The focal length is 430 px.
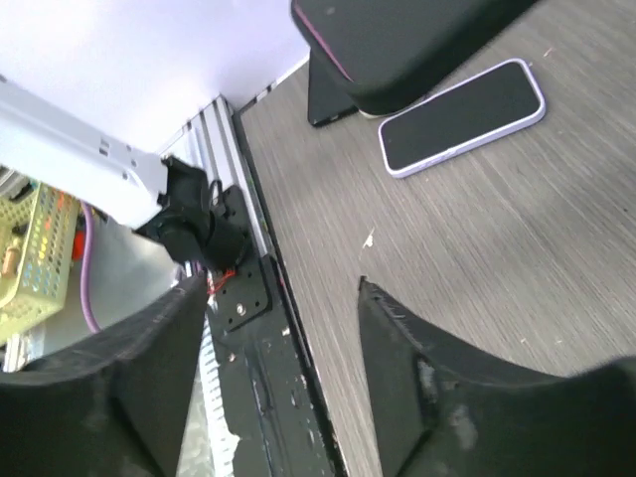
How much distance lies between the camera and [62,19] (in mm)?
549

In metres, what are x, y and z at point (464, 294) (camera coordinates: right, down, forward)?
(0.123, 0.047, 0.369)

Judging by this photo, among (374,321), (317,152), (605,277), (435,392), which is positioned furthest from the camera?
(317,152)

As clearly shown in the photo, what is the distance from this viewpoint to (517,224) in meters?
0.370

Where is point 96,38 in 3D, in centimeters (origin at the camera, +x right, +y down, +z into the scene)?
(-31.1, -28.2, 58.1)

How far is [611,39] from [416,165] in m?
0.194

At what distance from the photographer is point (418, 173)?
44.2 cm

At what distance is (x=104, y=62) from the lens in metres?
0.609

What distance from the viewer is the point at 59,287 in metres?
0.654

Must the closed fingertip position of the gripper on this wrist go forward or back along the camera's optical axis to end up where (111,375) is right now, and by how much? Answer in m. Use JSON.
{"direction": "back", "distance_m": 0.081}

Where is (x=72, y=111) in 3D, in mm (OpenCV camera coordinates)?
(-385, -199, 644)

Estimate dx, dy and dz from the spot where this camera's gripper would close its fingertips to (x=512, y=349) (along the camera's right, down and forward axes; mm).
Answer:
(160, 67, 185)

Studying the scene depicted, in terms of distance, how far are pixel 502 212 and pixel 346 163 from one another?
0.186 meters

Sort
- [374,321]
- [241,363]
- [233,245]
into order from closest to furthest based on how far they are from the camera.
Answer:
[374,321], [241,363], [233,245]

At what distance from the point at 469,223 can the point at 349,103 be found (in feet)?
0.715

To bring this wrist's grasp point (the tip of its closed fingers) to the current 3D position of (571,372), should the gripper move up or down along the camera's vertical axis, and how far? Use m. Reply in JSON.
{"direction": "down", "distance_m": 0.076}

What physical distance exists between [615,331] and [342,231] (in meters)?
0.249

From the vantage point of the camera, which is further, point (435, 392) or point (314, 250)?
point (314, 250)

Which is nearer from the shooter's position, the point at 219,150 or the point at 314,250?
the point at 314,250

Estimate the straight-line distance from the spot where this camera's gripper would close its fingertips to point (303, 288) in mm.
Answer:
315

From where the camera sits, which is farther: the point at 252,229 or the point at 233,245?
the point at 252,229

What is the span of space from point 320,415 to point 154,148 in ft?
1.842

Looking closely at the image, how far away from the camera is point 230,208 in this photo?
56.9cm

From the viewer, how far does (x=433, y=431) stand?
0.072 metres

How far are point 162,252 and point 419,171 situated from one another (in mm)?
388

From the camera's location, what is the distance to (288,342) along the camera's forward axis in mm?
441

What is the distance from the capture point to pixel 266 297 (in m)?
0.471
